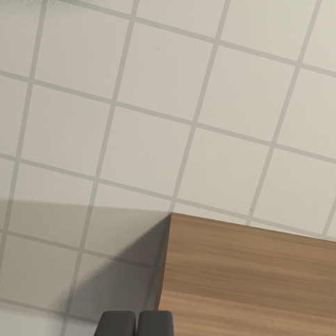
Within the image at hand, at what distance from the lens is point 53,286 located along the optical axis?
0.822 feet

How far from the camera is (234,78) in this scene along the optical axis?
0.709 feet

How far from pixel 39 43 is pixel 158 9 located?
0.184 feet

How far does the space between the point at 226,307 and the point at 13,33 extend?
0.151 metres

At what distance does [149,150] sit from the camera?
228mm

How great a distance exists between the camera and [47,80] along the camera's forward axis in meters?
0.221

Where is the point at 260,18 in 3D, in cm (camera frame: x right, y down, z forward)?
(4.1, -6.7, 20.8)

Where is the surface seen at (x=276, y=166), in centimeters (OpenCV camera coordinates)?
(5.3, -0.1, 22.6)

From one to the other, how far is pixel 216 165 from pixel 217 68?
0.151ft

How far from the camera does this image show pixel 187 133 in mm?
224

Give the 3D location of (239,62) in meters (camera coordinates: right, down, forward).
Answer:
(0.033, -0.048, 0.214)

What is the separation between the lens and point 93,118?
0.738 feet

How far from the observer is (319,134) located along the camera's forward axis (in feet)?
0.725

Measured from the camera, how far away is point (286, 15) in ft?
0.681

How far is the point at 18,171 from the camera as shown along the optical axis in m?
0.234

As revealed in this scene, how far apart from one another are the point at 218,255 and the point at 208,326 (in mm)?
37
